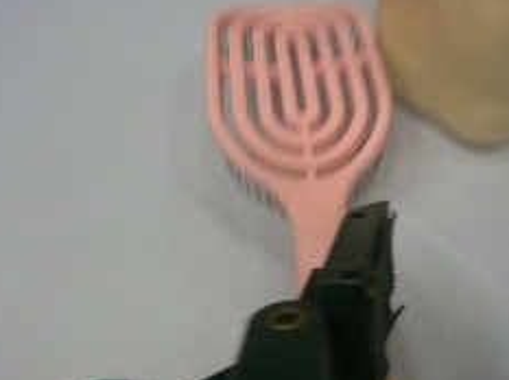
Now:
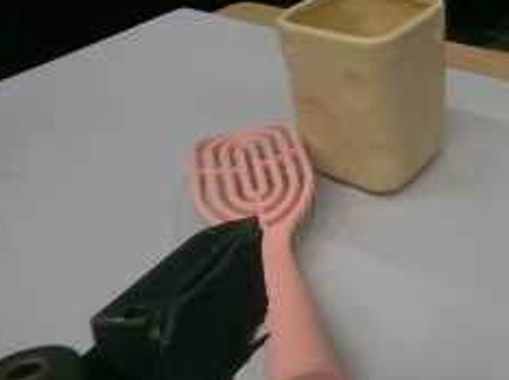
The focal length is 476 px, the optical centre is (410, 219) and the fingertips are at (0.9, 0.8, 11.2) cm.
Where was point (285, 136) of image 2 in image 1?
[351, 28]
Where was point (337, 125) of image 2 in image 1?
[443, 32]
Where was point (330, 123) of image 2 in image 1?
[433, 26]
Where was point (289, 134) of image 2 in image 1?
[358, 25]
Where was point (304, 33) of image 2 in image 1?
out of view
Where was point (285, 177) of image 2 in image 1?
[348, 99]
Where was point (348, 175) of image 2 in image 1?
[434, 109]
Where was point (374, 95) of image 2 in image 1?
out of view
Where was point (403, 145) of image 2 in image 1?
out of view
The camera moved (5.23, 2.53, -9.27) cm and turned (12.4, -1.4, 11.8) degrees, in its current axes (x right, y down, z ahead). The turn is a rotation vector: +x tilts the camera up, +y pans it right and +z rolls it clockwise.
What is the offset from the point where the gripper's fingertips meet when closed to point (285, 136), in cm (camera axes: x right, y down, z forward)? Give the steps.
In image 1: (351, 28)
Lens distortion: small
With the camera's turn undone = (351, 28) rotated by (-12.4, 1.4, -11.8) degrees = (340, 153)
Shift in x = 340 - 285 = 55 px
Pixels from centre = 340 - 410 = -70 px
Depth = (focal length * move right - pixels from centre * move ahead) / shift = (476 * 5.23 - (-70) * (-9.27)) / 55 = (2489.48 - 648.9) / 55 = 1840.58 / 55 = 33.5 cm
Right of the camera = (x - centre x) * depth / focal length = (285 - 410) * 33.5 / 476 = -8.8 cm
Down from the camera = (y - centre y) * depth / focal length = (136 - 219) * 33.5 / 476 = -5.8 cm
Offset = (right, down, depth) - fingertips = (-8.8, -5.8, 33.5) - (0.9, 0.8, 11.2) = (-9.7, -6.6, 22.3) cm
If I closed now, would that point be between the fingertips? no
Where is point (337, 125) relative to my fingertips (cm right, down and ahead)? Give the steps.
In image 1: (443, 32)
Lens distortion: small
With the camera's turn undone = (443, 32) rotated by (-12.4, 1.4, -11.8) degrees = (426, 139)
Shift in x = 426 - 337 = 89 px
Pixels from centre = 426 - 410 = 16 px
Depth = (focal length * move right - pixels from centre * move ahead) / shift = (476 * 5.23 - 16 * (-9.27)) / 89 = (2489.48 - (-148.32)) / 89 = 2637.8 / 89 = 29.6 cm
Right of the camera = (x - centre x) * depth / focal length = (337 - 410) * 29.6 / 476 = -4.5 cm
Down from the camera = (y - centre y) * depth / focal length = (125 - 219) * 29.6 / 476 = -5.8 cm
Offset = (right, down, depth) - fingertips = (-4.5, -5.8, 29.6) - (0.9, 0.8, 11.2) = (-5.4, -6.6, 18.4) cm
If I closed now, would that point be between the fingertips? no
